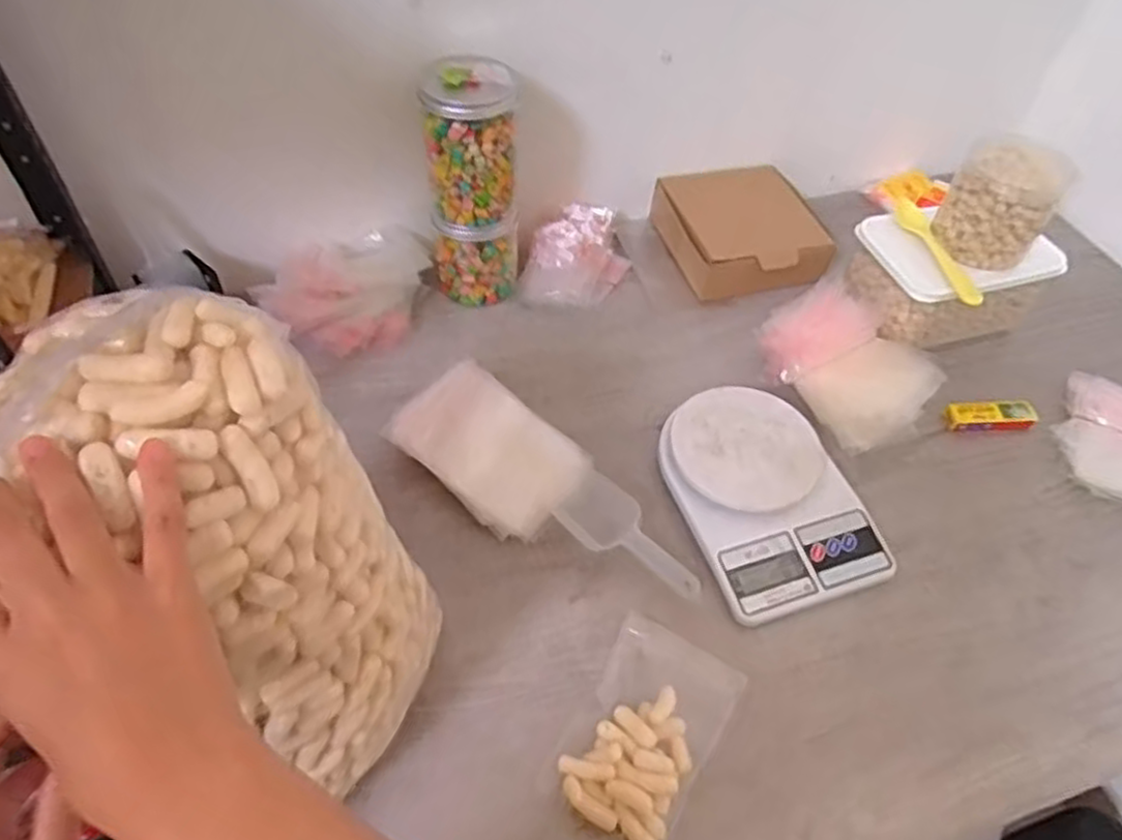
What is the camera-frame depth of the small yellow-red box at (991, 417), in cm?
76.0
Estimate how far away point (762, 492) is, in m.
0.661
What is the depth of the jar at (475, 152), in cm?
72.7
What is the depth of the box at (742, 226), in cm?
89.8
